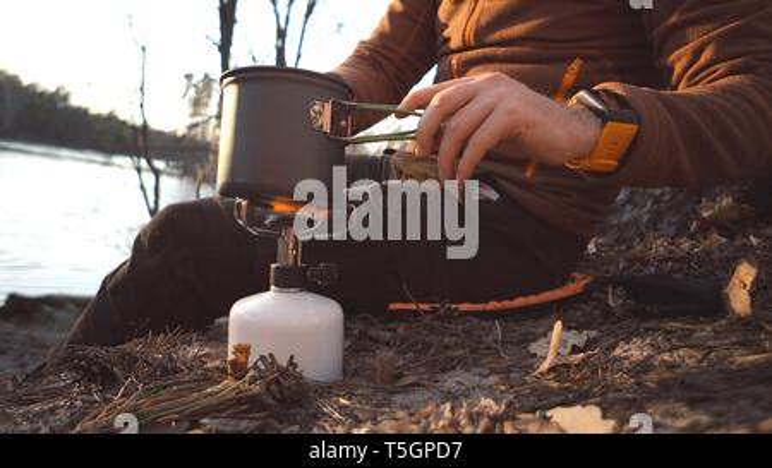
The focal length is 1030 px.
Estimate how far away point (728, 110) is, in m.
1.011
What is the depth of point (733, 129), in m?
1.019
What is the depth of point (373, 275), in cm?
127.9
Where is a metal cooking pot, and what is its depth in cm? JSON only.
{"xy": [275, 132], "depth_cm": 95.0}
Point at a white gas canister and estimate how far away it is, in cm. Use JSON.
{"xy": [290, 330], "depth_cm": 98.1}
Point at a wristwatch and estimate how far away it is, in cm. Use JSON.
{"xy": [609, 134], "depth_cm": 95.8}
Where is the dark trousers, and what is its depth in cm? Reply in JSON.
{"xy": [367, 282], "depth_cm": 128.7}
